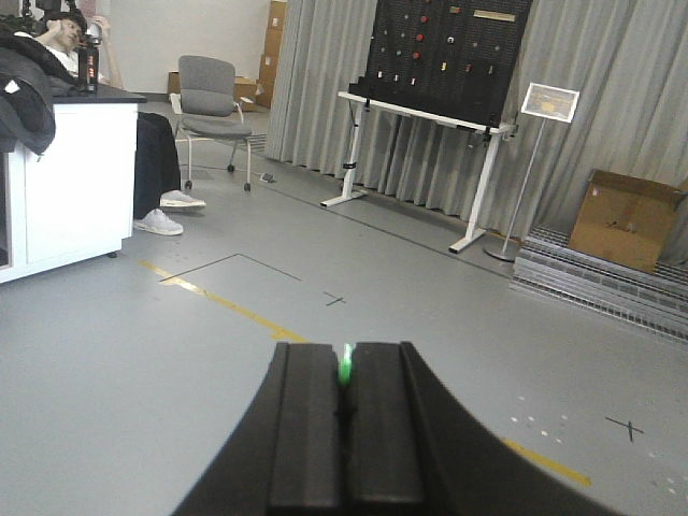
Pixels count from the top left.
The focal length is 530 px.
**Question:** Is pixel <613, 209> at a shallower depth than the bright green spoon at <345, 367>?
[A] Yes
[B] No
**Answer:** [B]

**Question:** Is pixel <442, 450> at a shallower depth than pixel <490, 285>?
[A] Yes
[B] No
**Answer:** [A]

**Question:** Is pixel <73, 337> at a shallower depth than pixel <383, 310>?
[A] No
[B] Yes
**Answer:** [B]

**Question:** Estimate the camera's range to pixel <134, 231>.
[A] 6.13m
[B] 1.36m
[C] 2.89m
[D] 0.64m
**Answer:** [C]

